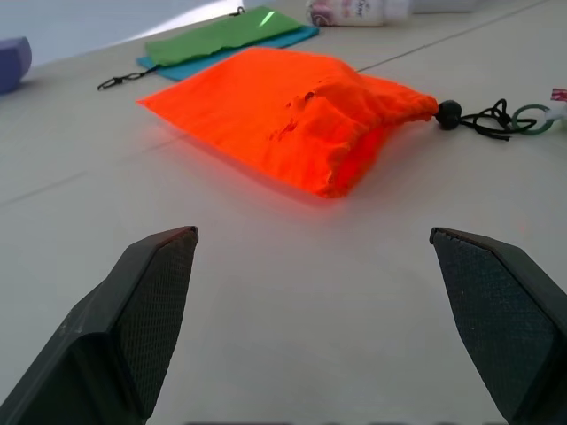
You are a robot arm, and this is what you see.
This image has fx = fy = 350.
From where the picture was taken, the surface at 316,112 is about 7 in away.
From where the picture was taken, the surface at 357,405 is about 4 in away.
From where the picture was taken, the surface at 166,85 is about 15 in away.
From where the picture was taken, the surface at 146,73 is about 17 in away.
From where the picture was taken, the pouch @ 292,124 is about 8 in away.
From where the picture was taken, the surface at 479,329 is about 3 in away.
